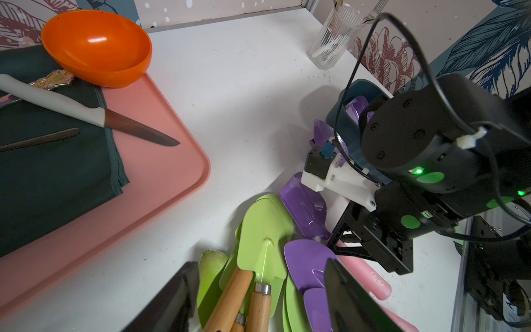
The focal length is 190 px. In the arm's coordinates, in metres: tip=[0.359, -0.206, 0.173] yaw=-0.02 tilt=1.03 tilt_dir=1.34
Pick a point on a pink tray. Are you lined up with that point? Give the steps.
Pink tray: pixel (166, 173)
Spot straight below the gripper: (222, 273)
Error right in the image ≈ -0.084 m
Error up in the image ≈ 0.110 m
Image right, in the arm's axes = (cos(yaw), sin(yaw)) = (cos(-0.02), sin(-0.02)) = (1.000, -0.020)
Image up, in the arm's axes = (-sin(yaw), cos(yaw)) = (0.020, 1.000)
Move = error right · image right + error up · image up = -0.084 · (1.000, -0.020) + 0.110 · (0.020, 1.000) = (-0.082, 0.112) m
Target = tip + move = (0.359, -0.206) + (-0.082, 0.112) = (0.277, -0.094) m
Length of the move = √((-0.082)² + 0.112²) = 0.139 m
Lined up (within 0.02 m)? 0.139 ≥ 0.02, so no
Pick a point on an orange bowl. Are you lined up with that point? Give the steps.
Orange bowl: pixel (96, 43)
Spot straight below the gripper: (222, 273)
Error right in the image ≈ -0.209 m
Error up in the image ≈ 0.267 m
Image right, in the arm's axes = (cos(yaw), sin(yaw)) = (cos(-0.02), sin(-0.02)) = (1.000, -0.020)
Image up, in the arm's axes = (-sin(yaw), cos(yaw)) = (0.020, 1.000)
Move = error right · image right + error up · image up = -0.209 · (1.000, -0.020) + 0.267 · (0.020, 1.000) = (-0.204, 0.271) m
Target = tip + move = (0.359, -0.206) + (-0.204, 0.271) = (0.155, 0.065) m
Length of the move = √((-0.204)² + 0.271²) = 0.339 m
Lined up (within 0.02 m)? 0.339 ≥ 0.02, so no
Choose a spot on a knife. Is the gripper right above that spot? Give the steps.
Knife: pixel (100, 116)
Spot straight below the gripper: (222, 273)
Error right in the image ≈ -0.175 m
Error up in the image ≈ 0.167 m
Image right, in the arm's axes = (cos(yaw), sin(yaw)) = (cos(-0.02), sin(-0.02)) = (1.000, -0.020)
Image up, in the arm's axes = (-sin(yaw), cos(yaw)) = (0.020, 1.000)
Move = error right · image right + error up · image up = -0.175 · (1.000, -0.020) + 0.167 · (0.020, 1.000) = (-0.172, 0.171) m
Target = tip + move = (0.359, -0.206) + (-0.172, 0.171) = (0.187, -0.035) m
Length of the move = √((-0.172)² + 0.171²) = 0.243 m
Lined up (within 0.02 m)? 0.243 ≥ 0.02, so no
